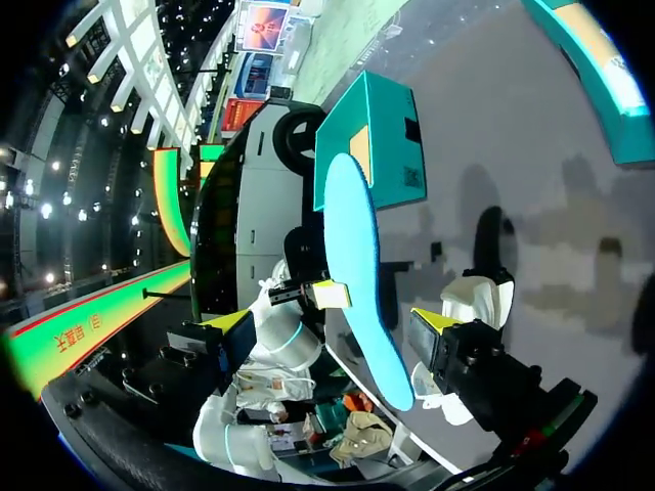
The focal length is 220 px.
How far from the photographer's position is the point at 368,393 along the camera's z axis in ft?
1.99

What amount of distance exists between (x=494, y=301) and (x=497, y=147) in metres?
0.24

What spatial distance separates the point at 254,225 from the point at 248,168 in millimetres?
710

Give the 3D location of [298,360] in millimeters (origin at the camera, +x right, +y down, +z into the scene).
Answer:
(-69, 254, 387)

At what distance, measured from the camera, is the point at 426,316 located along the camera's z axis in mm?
102

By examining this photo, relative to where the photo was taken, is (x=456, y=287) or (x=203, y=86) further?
(x=203, y=86)

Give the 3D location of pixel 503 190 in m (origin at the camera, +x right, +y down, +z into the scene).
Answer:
(0.269, -0.071, 0.260)

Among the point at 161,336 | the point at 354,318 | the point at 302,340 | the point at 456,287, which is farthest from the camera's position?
the point at 161,336

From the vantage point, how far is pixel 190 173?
5.47 m

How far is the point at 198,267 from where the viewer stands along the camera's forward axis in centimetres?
228.4

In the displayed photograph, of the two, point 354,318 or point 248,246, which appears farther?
point 248,246

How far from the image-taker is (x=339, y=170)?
18.2cm

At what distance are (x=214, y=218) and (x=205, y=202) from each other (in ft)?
0.79

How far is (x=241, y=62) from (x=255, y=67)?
731mm

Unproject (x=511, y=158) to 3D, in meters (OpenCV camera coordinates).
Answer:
(0.279, -0.121, 0.237)

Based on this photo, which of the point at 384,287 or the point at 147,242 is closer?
the point at 384,287

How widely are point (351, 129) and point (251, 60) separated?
26.398 feet

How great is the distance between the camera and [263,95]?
19.197 feet

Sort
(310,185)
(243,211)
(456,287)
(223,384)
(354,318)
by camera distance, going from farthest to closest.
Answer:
(310,185)
(243,211)
(456,287)
(354,318)
(223,384)

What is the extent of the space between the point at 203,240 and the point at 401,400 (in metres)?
2.71

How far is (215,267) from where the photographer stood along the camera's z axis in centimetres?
235.8

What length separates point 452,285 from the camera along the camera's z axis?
249 millimetres

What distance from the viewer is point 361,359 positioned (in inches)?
26.30
